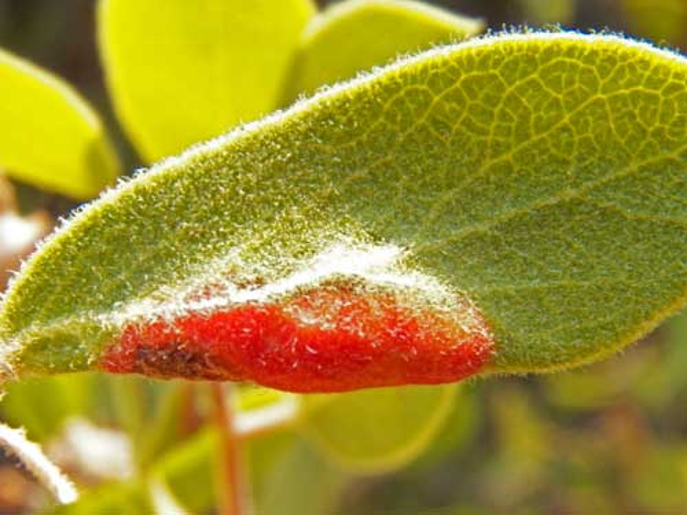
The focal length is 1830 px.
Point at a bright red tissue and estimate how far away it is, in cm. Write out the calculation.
Position in the image: (307, 344)
Edge pixels: (106, 352), (491, 344)
Apparent span = √((491 − 106)² + (352 − 344)²) = 385 px
Real span ≈ 1.5 cm
Depth = focal length × real span / apparent span = 1830 × 1.5 / 385 = 7.1 cm
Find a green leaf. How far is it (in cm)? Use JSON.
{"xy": [377, 425], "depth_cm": 10.4}
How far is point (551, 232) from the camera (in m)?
0.07
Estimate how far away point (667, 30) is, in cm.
13.4
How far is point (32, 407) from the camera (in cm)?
10.9
